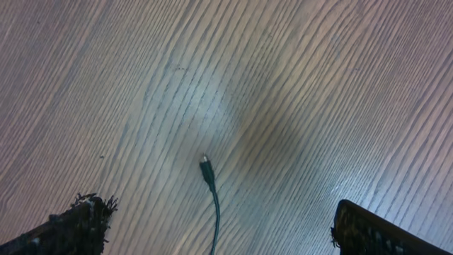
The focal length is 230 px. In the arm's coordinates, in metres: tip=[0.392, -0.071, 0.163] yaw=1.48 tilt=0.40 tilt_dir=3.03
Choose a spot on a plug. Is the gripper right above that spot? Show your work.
Plug: pixel (206, 168)
Where the gripper would land: (223, 152)
Gap right in the image: about -0.019 m
Gap up in the image: about -0.019 m
Image right, in the arm's axes = (cos(yaw), sin(yaw)) = (cos(1.48), sin(1.48)) = (0.091, 0.996)
Image up, in the arm's axes = (-sin(yaw), cos(yaw)) = (-0.996, 0.091)
Move = gap right * image right + gap up * image up = -0.019 * (0.091, 0.996) + (-0.019) * (-0.996, 0.091) = (0.017, -0.021) m
Goal = tip + move = (0.392, -0.071) + (0.017, -0.021) = (0.409, -0.092) m
Distance to move = sqrt(0.017^2 + (-0.021)^2) = 0.027 m
Lined up (within 0.02 m)? 0.027 >= 0.02, so no
